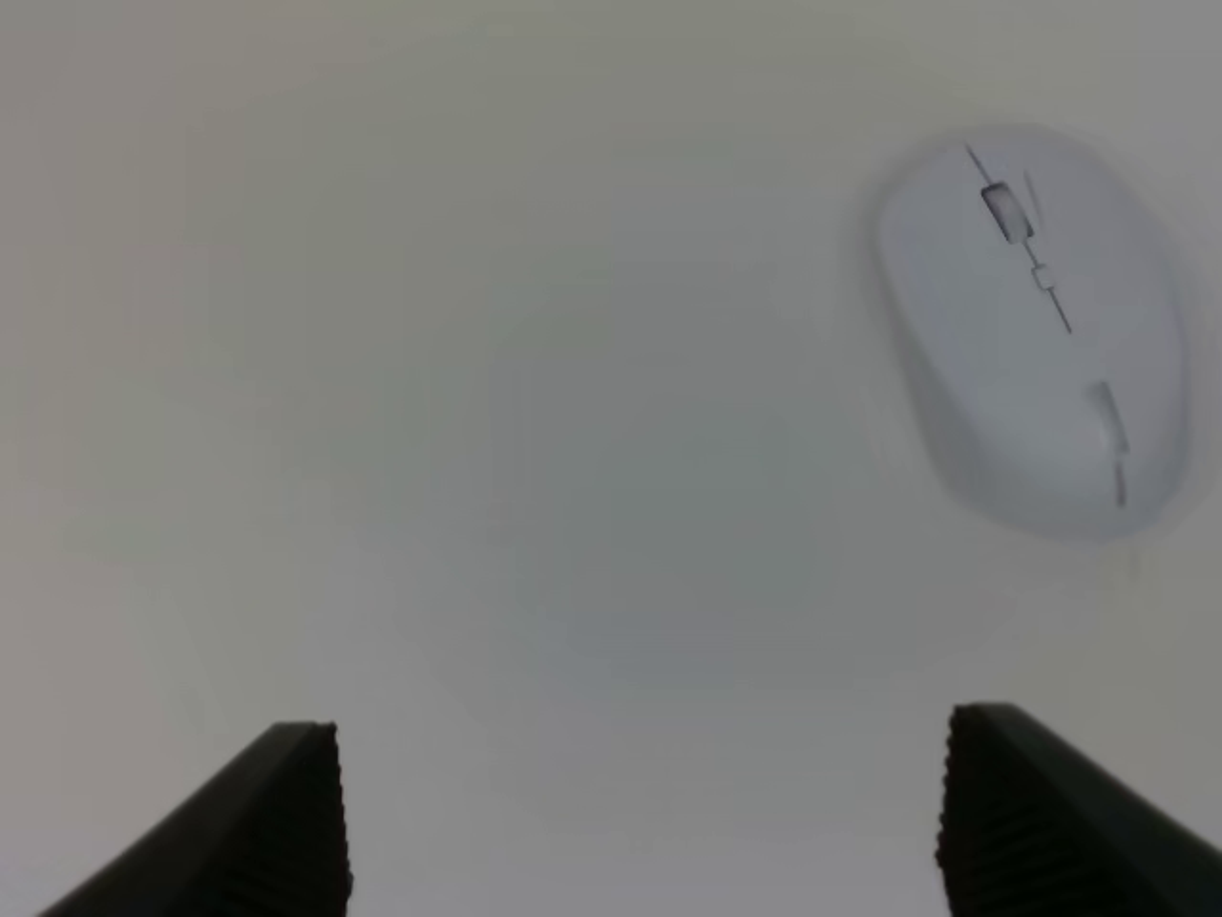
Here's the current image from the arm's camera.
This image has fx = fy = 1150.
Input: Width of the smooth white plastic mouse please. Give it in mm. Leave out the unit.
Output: 63
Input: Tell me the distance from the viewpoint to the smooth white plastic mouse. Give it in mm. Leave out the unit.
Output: 274
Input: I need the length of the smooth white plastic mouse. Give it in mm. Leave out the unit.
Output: 106
